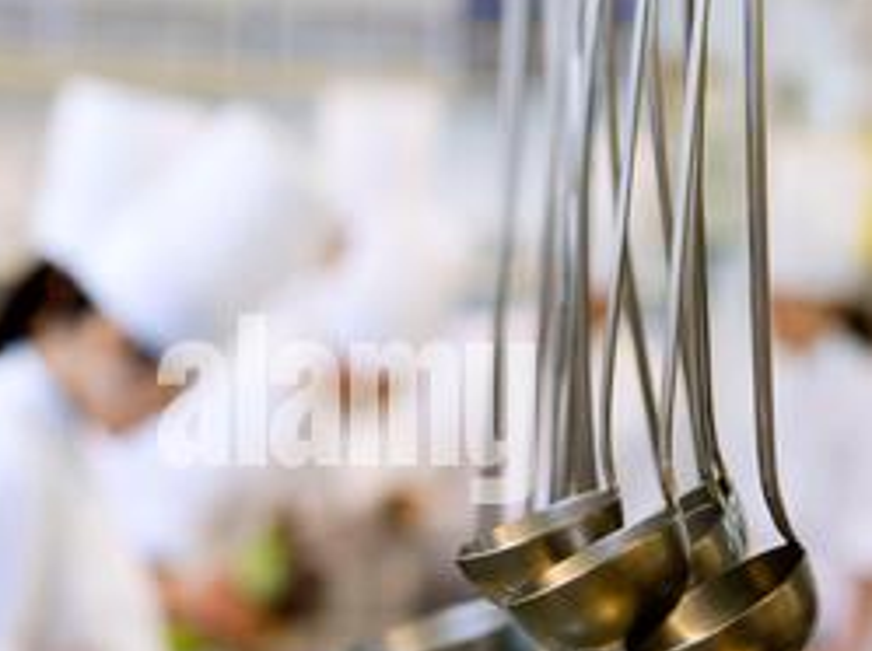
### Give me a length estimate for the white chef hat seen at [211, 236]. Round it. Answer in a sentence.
The object referred to as the white chef hat seen at [211, 236] is roughly 0.3 metres long.

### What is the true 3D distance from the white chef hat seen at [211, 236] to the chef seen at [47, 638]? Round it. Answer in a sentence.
Between the white chef hat seen at [211, 236] and the chef seen at [47, 638], the distance is 0.6 metres.

